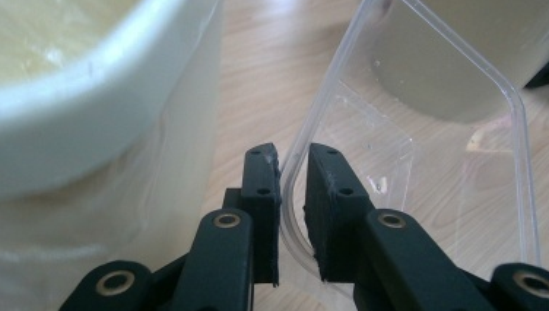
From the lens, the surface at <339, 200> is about 3 in away.
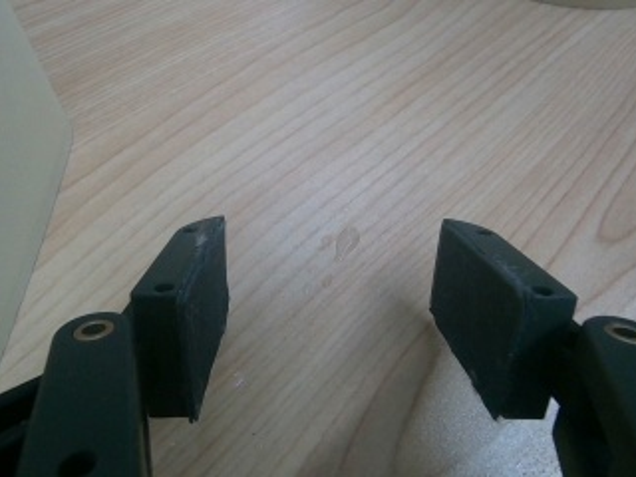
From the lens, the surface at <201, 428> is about 4 in away.
